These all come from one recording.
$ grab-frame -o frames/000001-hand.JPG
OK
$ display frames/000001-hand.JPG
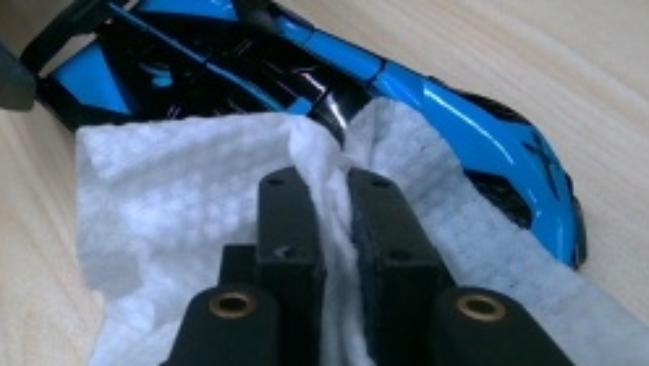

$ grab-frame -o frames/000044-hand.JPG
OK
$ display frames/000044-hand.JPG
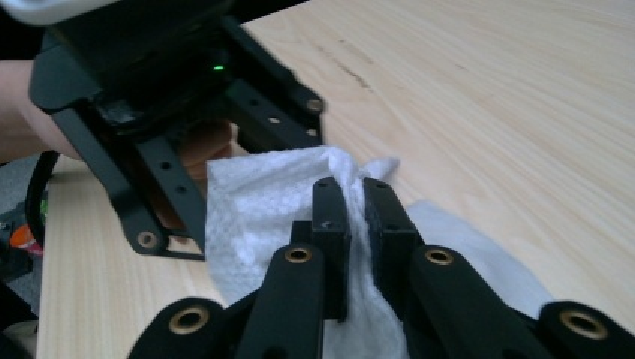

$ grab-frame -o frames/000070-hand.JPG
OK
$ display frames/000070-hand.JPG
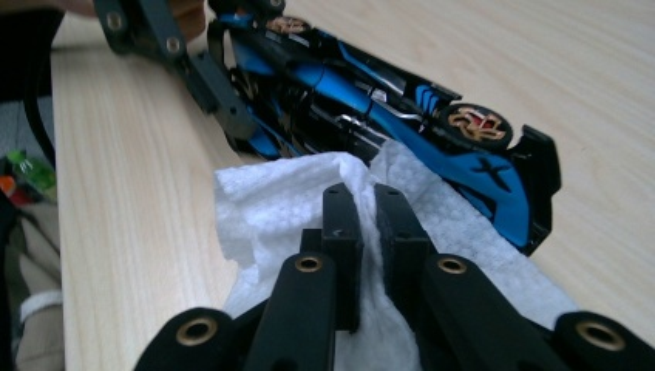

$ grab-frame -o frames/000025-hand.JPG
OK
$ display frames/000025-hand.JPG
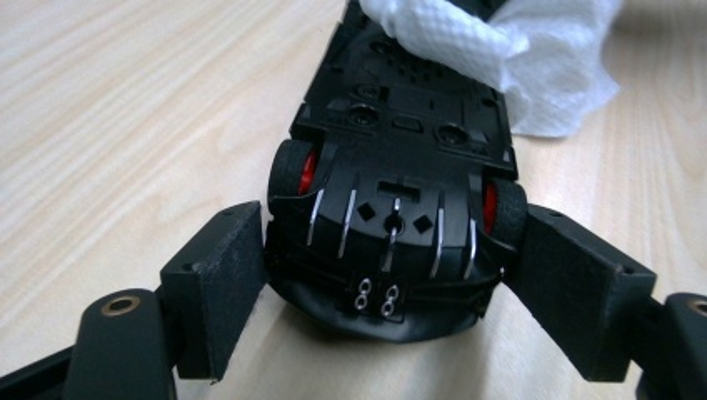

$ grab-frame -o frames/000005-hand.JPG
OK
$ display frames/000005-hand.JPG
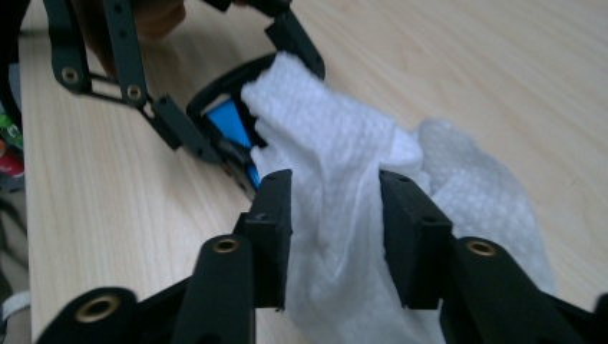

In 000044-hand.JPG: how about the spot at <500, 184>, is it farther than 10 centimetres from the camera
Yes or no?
Yes.

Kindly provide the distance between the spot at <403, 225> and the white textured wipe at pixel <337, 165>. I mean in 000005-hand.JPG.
About 3.2 centimetres.

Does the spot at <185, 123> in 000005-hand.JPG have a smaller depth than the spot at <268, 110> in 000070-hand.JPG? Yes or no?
Yes.

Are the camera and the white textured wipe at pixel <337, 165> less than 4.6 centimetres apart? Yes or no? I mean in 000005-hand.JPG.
No.

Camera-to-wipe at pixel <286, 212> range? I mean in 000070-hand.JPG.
About 11.2 centimetres.

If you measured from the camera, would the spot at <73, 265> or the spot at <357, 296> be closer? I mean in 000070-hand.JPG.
The spot at <357, 296>.

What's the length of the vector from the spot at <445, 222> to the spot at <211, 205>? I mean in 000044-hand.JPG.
About 14.1 centimetres.

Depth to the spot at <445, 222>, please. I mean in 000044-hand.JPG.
About 18.8 centimetres.

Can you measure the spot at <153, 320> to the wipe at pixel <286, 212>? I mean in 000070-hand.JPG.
About 7.6 centimetres.

